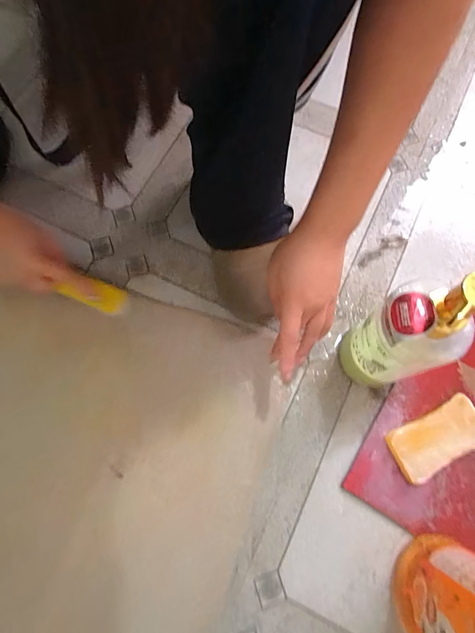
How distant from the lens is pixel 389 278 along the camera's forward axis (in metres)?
0.474

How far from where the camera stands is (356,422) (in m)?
0.417

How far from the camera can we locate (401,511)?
1.274ft

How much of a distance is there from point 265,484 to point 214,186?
0.339 metres

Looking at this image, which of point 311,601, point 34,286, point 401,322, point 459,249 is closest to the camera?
point 401,322

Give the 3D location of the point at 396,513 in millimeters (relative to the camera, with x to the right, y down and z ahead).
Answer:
(167, 207, 387)

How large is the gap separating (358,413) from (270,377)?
0.107m

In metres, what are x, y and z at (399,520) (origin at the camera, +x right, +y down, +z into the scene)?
(0.169, 0.214, 0.386)

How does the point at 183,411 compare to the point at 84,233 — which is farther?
the point at 84,233

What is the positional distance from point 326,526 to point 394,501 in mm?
78

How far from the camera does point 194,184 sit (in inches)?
17.60

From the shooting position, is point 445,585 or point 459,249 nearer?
point 445,585

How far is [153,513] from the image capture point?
0.390 metres

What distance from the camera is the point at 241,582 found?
0.369 meters

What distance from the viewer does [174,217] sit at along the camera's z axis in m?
0.500

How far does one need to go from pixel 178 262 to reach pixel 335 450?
0.959ft

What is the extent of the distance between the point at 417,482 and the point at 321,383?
141 mm

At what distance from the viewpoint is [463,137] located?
1.794 ft

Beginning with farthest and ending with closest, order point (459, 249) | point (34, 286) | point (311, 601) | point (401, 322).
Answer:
point (459, 249) → point (34, 286) → point (311, 601) → point (401, 322)

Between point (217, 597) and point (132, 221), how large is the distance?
17.50 inches

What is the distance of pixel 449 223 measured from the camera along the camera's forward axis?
49.8cm

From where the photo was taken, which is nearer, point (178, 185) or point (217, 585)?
point (217, 585)

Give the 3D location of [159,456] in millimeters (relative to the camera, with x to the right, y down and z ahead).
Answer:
(-86, 153, 403)
